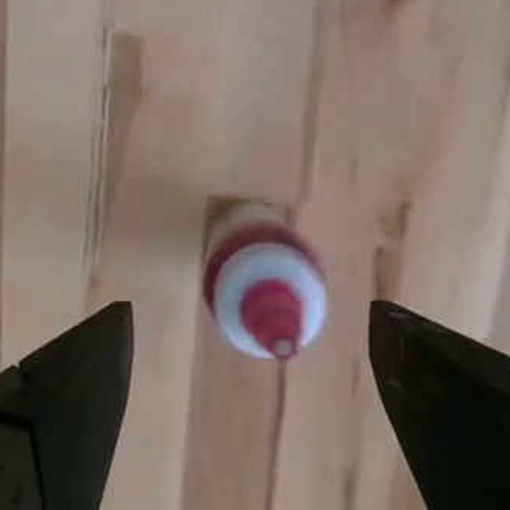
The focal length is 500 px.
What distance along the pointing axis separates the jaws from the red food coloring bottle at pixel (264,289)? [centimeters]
0.8
